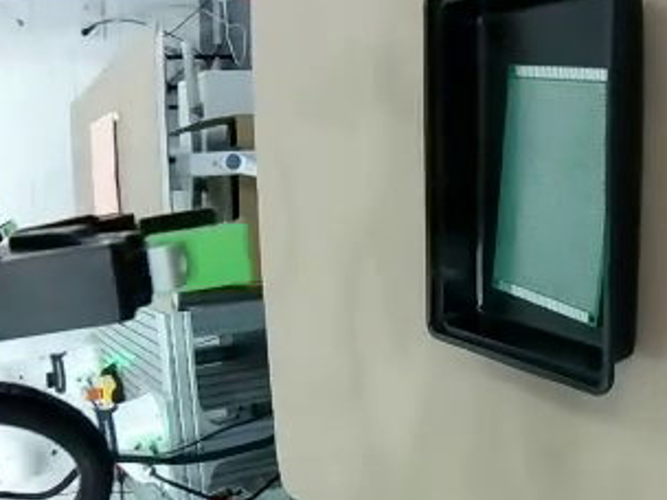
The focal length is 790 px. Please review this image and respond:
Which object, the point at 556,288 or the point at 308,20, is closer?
the point at 556,288

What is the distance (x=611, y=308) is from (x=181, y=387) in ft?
4.65

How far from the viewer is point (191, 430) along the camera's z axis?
1636 mm

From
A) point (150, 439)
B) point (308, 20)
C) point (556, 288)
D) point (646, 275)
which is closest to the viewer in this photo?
point (646, 275)

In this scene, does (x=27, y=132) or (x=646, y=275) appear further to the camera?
(x=27, y=132)

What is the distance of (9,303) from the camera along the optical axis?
0.830 ft

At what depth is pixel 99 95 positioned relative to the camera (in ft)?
6.86

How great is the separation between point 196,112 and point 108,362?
0.76 m

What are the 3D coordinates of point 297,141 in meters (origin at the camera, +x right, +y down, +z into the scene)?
(-0.030, -0.088, 0.632)

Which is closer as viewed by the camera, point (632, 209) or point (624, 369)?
point (632, 209)

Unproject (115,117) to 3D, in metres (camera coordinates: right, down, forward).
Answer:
(-0.545, -0.339, 1.898)

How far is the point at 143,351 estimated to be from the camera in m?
1.82

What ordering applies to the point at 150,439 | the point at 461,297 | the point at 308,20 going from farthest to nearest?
the point at 150,439 → the point at 308,20 → the point at 461,297

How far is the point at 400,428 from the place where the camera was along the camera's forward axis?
0.52m

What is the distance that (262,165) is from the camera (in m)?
0.69

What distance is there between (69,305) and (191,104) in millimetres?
2053

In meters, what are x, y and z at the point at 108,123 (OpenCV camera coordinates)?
(-0.574, -0.330, 1.938)

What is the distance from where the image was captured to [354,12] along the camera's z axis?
53.9 cm

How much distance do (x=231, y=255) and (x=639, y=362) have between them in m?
0.19

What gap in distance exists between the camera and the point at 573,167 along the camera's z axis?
14.17 inches

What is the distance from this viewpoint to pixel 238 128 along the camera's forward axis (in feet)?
5.80

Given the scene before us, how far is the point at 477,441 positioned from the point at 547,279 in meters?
0.12
